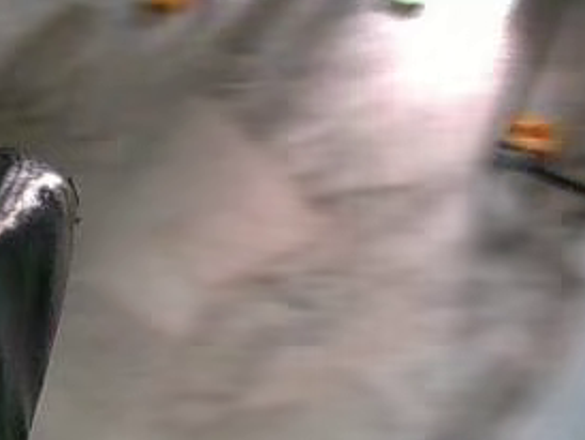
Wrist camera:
Operator: I'd like the distance from the camera to the point at (16, 195).
[A] 8.5 cm
[B] 4.5 cm
Robot: A
Operator: need distance the point at (71, 223) to the point at (385, 334)
[A] 35.5 cm
[B] 92.5 cm
[C] 57.3 cm
Robot: B
Operator: How far does the camera sit from the point at (253, 312)?
[A] 102.2 cm
[B] 56.1 cm
Robot: A
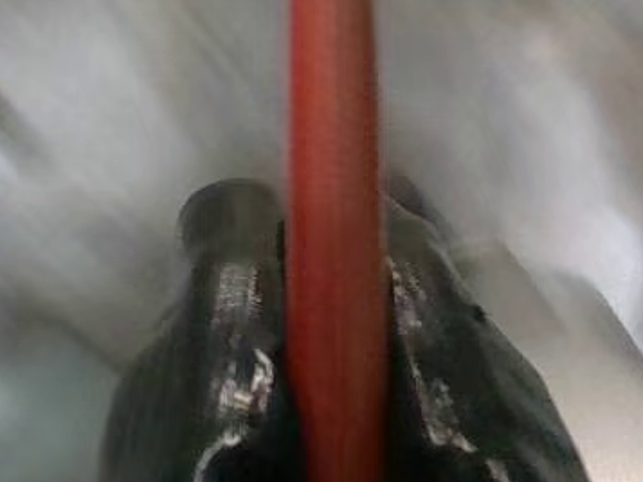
Operator: I'd like the distance from the camera to the point at (265, 272).
[A] 6.9 cm
[B] 2.7 cm
[C] 4.4 cm
Robot: A
Operator: need distance the point at (526, 38) to the point at (397, 321)
[A] 62.5 cm
[B] 163.1 cm
[C] 38.7 cm
[D] 101.0 cm
Robot: A
Operator: How far does the camera sit from the point at (296, 400)?
[A] 11.4 cm
[B] 6.2 cm
[C] 21.2 cm
Robot: B
